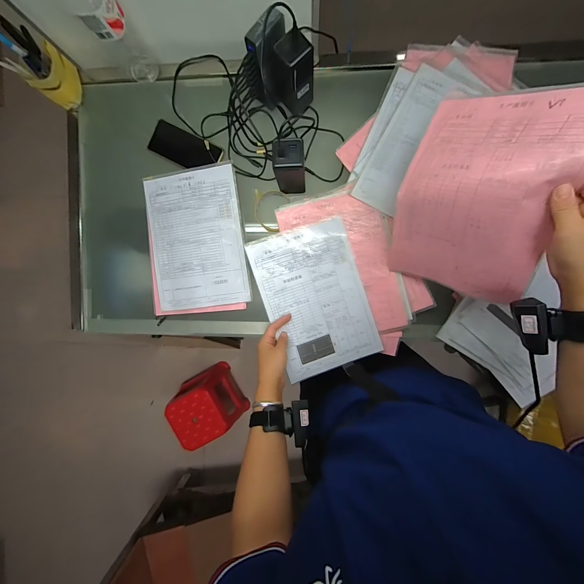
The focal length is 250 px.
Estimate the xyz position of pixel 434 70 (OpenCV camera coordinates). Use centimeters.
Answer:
(28.4, -44.2, 50.6)

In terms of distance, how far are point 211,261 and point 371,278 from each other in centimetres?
35.5

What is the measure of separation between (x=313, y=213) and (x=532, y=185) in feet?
1.11

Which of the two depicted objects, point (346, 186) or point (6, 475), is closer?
point (346, 186)

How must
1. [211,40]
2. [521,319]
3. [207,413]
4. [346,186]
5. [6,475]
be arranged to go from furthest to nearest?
1. [6,475]
2. [207,413]
3. [211,40]
4. [346,186]
5. [521,319]

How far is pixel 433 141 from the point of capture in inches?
15.48

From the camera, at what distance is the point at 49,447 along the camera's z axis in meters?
1.70

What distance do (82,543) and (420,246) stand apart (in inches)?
100.53

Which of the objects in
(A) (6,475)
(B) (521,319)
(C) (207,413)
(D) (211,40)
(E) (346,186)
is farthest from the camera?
(A) (6,475)

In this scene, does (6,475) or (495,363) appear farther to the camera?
(6,475)

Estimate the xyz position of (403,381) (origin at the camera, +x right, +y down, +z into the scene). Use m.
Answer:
(0.208, 0.167, 0.475)

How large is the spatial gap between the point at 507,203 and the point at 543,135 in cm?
7.6

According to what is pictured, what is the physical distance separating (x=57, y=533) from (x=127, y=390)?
34.22 inches

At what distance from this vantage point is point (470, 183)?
0.35 m

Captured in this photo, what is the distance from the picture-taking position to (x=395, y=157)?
0.52 meters

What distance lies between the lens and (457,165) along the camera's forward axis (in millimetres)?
364

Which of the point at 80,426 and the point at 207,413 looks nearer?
the point at 207,413

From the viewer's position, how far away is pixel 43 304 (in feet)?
5.64

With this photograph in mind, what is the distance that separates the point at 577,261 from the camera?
29.0 cm

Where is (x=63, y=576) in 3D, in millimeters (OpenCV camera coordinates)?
(-1364, 1699, 1514)

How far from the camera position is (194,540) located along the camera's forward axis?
0.98 m

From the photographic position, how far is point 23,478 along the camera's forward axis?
5.231 feet

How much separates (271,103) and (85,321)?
65.7 cm
